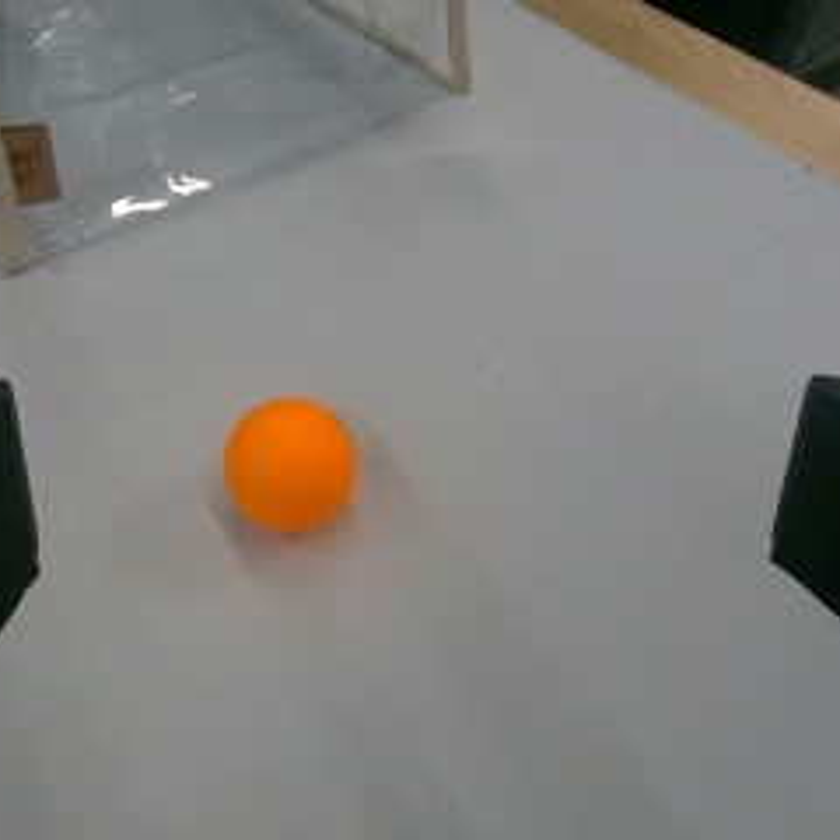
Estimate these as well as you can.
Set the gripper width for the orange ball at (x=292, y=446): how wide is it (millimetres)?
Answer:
About 38 mm, judging by the image.
